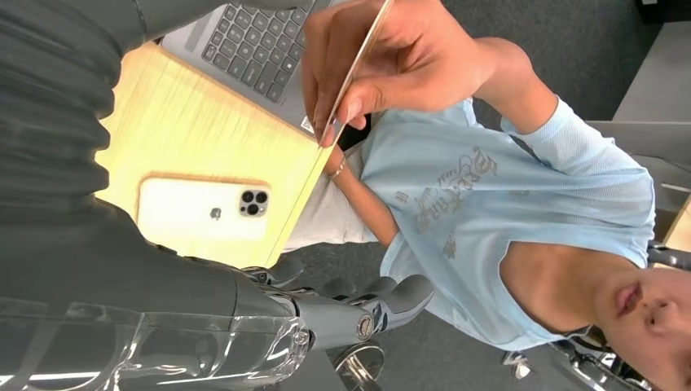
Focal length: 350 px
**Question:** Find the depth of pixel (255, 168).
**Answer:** 0.495 meters

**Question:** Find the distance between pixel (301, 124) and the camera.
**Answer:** 0.499 meters

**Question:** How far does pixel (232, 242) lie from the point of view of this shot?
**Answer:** 0.501 meters

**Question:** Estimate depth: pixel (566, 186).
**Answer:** 0.520 meters

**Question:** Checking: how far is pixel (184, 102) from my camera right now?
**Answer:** 0.422 meters

